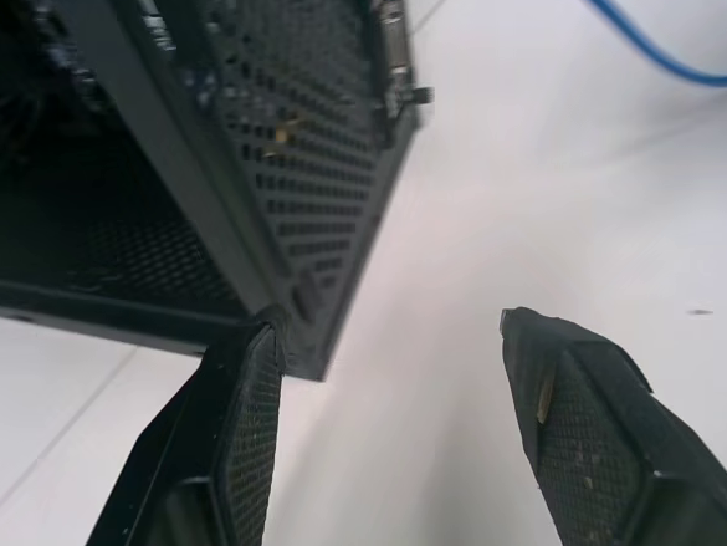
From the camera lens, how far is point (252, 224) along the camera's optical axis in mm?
156

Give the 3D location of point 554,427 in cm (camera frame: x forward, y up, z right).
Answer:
(7.7, -2.5, 3.0)

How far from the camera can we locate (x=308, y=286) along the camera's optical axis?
0.20 metres

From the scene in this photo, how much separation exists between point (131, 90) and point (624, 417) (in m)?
0.12

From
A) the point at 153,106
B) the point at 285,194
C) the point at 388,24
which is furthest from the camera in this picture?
the point at 388,24

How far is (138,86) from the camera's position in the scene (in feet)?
0.38

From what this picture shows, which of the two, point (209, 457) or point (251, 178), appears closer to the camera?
point (209, 457)

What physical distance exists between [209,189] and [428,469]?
0.379ft

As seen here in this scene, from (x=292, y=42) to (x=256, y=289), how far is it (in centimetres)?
8.6

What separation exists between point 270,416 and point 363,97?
0.610ft

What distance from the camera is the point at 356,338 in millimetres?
219

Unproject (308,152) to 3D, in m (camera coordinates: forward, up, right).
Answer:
(0.188, 0.046, -0.021)

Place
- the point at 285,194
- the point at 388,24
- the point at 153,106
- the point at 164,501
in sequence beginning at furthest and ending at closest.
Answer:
the point at 388,24 → the point at 285,194 → the point at 153,106 → the point at 164,501

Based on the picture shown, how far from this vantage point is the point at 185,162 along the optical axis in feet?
0.43

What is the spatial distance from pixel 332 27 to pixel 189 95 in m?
0.10

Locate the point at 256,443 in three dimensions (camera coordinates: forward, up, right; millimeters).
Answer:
(74, -26, -16)

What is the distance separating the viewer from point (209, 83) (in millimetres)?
129

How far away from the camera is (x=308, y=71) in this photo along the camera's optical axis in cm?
18.4

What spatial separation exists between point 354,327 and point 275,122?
100 mm

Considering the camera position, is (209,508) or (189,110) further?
(189,110)

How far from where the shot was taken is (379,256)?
0.25 m

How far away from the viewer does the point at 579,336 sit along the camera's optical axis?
7.9cm

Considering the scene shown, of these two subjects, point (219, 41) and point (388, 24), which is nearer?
point (219, 41)
